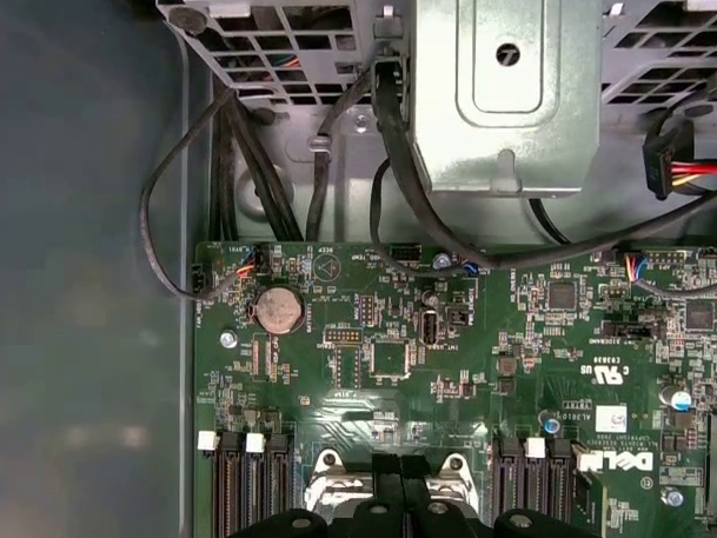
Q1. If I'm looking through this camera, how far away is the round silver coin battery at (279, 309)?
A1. 0.202 metres.

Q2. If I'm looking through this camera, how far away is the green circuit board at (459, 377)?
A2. 0.203 metres.

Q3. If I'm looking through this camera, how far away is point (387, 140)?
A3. 0.133 metres.

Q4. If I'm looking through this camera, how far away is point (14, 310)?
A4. 0.115 metres.

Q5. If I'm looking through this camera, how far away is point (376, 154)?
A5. 0.219 metres.

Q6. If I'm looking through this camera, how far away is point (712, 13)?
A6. 0.132 metres.

